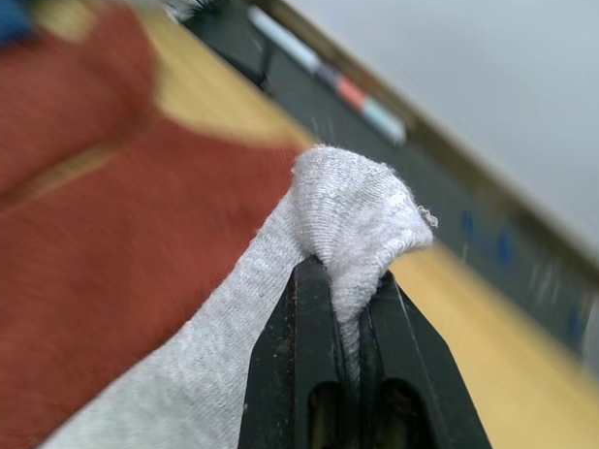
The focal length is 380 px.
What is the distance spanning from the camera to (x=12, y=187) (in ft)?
0.499

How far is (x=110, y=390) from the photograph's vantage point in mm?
116

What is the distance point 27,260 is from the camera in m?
0.139

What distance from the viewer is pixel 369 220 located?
8.4 centimetres

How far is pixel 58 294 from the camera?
0.437 feet

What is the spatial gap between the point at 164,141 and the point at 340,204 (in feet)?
0.395

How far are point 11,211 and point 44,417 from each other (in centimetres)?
8.2

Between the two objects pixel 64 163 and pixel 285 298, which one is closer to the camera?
pixel 285 298

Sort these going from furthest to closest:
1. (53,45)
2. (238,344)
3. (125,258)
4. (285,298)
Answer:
(53,45), (125,258), (238,344), (285,298)

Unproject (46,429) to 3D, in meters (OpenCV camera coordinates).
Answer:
(-0.076, 0.061, 0.113)

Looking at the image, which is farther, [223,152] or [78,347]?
[223,152]

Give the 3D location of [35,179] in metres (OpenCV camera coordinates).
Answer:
(-0.110, -0.019, 0.157)

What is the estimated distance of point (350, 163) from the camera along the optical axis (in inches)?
3.64

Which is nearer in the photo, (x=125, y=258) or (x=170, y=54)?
(x=125, y=258)

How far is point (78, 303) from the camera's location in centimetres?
13.3

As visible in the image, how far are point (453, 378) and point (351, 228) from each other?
0.122 ft

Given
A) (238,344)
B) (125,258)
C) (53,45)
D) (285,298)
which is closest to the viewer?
(285,298)

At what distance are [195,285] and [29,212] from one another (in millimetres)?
74

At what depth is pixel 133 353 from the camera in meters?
0.126

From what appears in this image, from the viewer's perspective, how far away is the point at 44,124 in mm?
163

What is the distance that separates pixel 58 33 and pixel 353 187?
0.644ft

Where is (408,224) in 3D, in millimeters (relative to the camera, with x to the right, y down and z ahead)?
(23, 0, 80)
